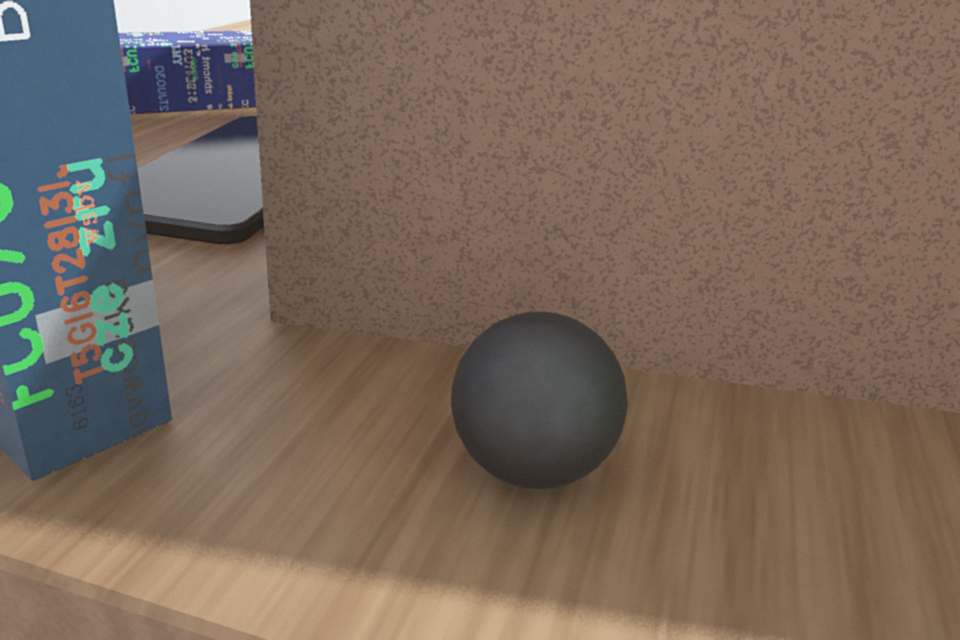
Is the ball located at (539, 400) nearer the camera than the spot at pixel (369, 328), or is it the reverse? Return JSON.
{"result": "ball located at (539, 400)"}
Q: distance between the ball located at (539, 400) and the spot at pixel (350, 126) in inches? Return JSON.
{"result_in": 4.1}
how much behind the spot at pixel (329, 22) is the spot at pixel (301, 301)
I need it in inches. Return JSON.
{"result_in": 1.7}
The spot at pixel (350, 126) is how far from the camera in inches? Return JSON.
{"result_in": 9.3}
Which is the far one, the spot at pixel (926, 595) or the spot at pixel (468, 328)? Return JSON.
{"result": "spot at pixel (468, 328)"}
